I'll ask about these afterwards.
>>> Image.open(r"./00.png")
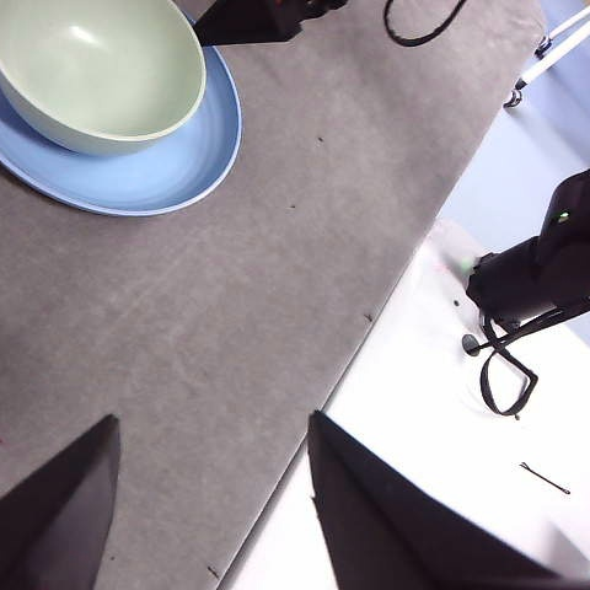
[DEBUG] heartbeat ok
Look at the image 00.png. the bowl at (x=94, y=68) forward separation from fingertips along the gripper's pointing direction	0.332 m
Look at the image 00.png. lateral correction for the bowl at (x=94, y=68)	Left
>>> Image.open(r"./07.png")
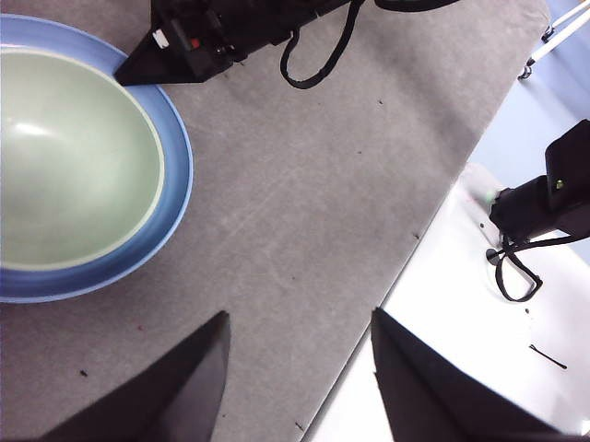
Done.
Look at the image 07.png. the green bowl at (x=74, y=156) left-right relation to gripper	Left
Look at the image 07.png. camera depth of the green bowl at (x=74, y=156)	0.304 m
